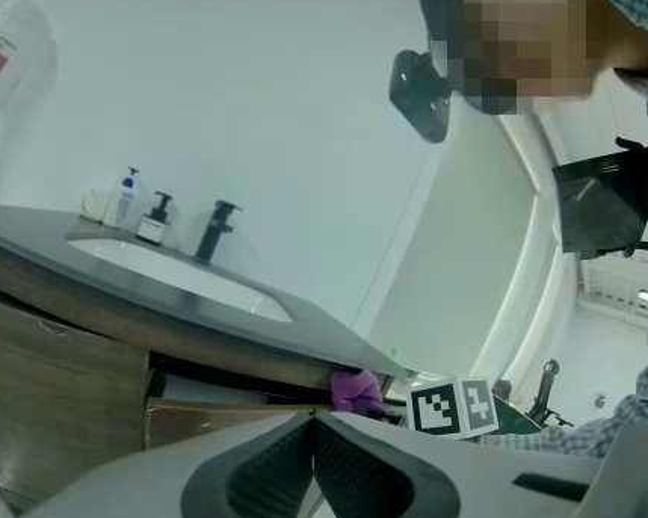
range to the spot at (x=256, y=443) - 0.064 meters.
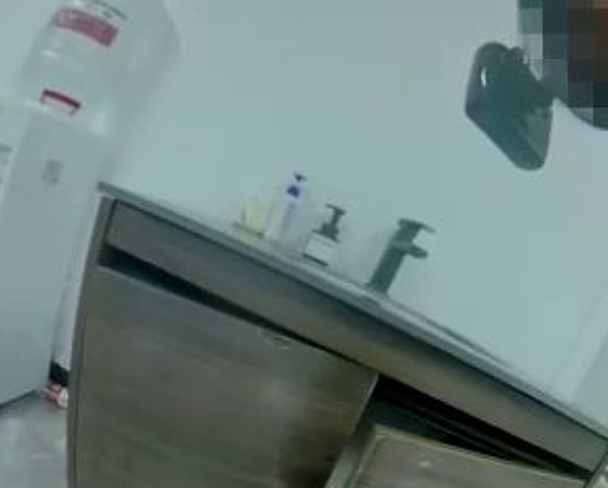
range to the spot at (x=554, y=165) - 0.777 meters.
